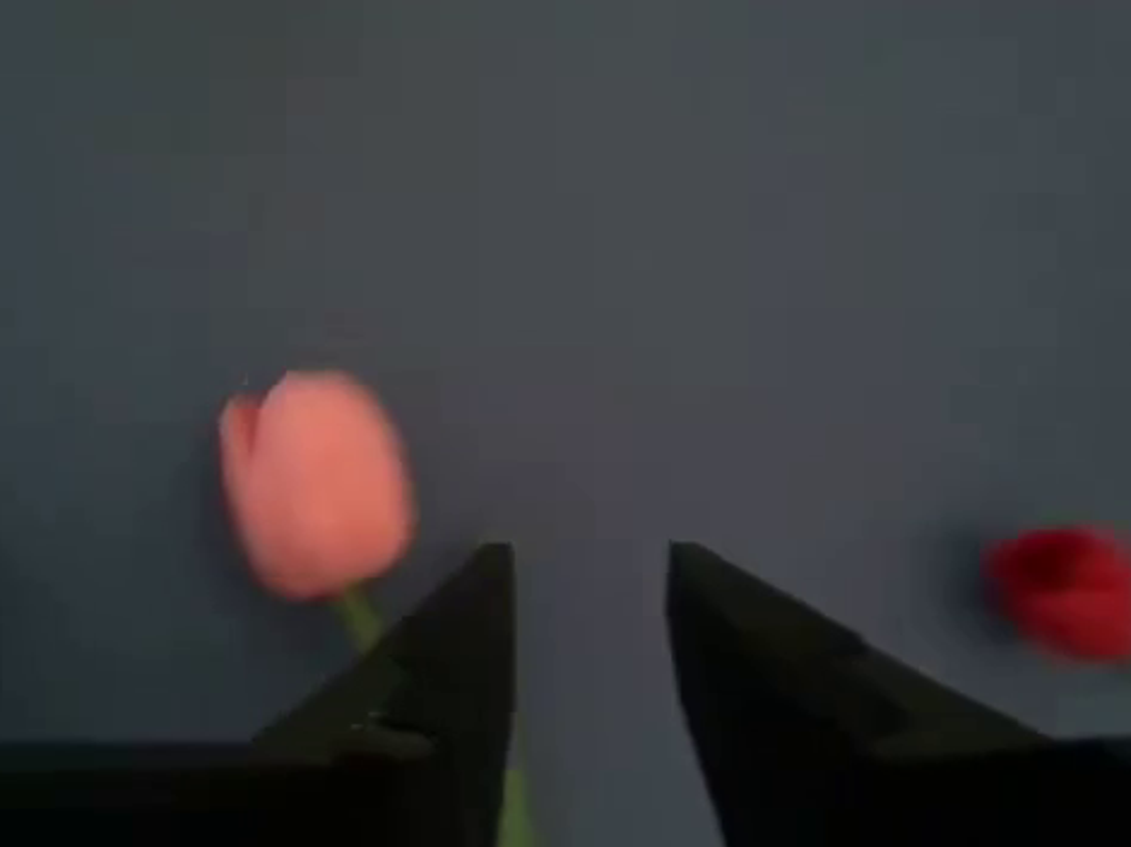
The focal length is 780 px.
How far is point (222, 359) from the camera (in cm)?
17.4
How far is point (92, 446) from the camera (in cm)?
16.6
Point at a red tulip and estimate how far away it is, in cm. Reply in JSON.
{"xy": [1081, 593], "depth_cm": 20.1}
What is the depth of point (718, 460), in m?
0.21
